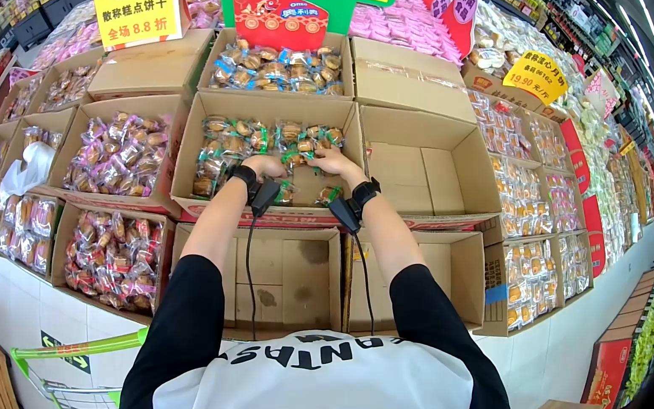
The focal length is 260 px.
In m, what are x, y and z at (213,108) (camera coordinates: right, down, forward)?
(-0.287, -0.244, 0.585)

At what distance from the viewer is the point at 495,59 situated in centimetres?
67.5

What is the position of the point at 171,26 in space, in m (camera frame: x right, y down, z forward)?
(-0.434, -0.503, 0.510)

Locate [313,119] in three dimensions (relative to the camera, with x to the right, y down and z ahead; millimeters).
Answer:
(-33, -221, 654)

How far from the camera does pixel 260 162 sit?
484 mm

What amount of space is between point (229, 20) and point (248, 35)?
8.3cm

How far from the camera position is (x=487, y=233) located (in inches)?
28.13

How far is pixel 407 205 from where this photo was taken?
27.92 inches

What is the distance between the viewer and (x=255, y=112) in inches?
24.31

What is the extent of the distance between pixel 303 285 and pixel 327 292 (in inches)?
2.69

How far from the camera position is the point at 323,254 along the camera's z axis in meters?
0.704

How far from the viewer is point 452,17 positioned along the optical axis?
0.735 metres

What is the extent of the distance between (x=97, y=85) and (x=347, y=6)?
0.788 m

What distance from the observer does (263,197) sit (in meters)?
0.447

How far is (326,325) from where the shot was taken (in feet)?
2.136

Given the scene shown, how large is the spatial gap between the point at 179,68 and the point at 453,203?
0.874 m

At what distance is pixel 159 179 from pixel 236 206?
0.693 feet
